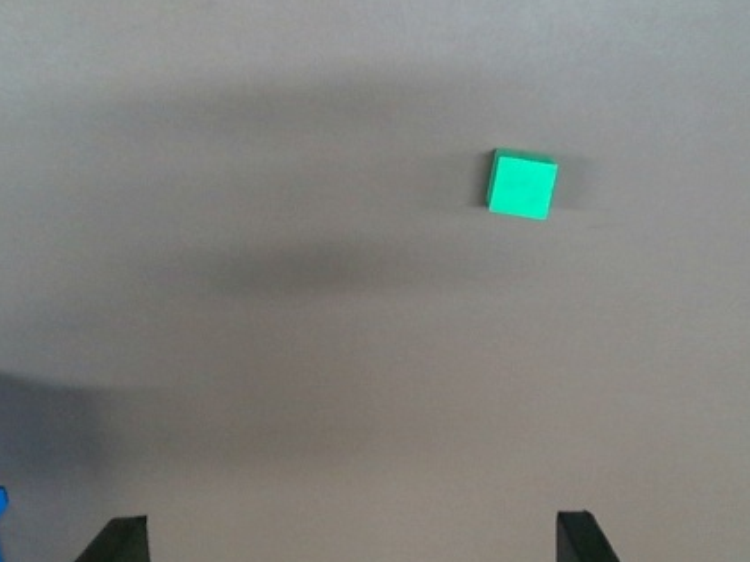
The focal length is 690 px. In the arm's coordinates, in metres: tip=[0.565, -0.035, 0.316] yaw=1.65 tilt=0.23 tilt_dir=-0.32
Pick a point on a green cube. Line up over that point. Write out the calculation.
Green cube: pixel (522, 186)
Going straight down, the gripper lands at: (421, 212)
Gap right in the image ≈ 0.064 m
Gap up in the image ≈ 0.022 m
Image right, in the arm's axes = (cos(yaw), sin(yaw)) = (cos(1.65), sin(1.65)) = (-0.079, 0.997)
Image up, in the arm's axes = (-sin(yaw), cos(yaw)) = (-0.997, -0.079)
Move = gap right × image right + gap up × image up = 0.064 × (-0.079, 0.997) + 0.022 × (-0.997, -0.079) = (-0.027, 0.062) m
Target = tip + move = (0.565, -0.035) + (-0.027, 0.062) = (0.538, 0.027) m
Length of the move = √((-0.027)² + 0.062²) = 0.068 m
Lined up before the move (within 0.02 m)? 0.068 ≥ 0.02, so no
